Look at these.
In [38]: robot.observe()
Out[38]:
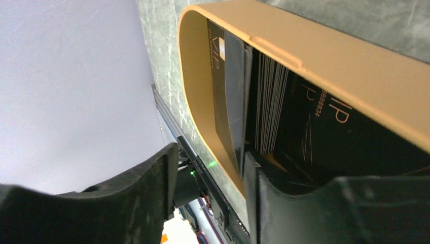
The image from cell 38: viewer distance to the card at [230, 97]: 129 mm
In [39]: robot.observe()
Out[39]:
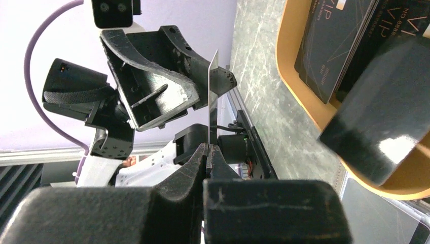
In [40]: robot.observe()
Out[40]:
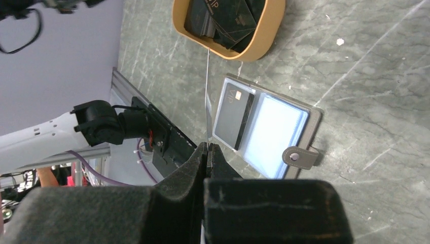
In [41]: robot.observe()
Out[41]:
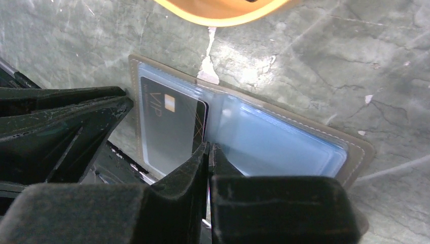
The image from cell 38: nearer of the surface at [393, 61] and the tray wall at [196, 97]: The surface at [393, 61]
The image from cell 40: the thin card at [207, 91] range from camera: 370 mm
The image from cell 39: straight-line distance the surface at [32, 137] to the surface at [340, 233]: 923 mm
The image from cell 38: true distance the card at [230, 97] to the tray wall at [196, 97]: 56 mm
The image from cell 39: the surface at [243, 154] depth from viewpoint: 445 mm
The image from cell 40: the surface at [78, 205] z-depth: 31 mm
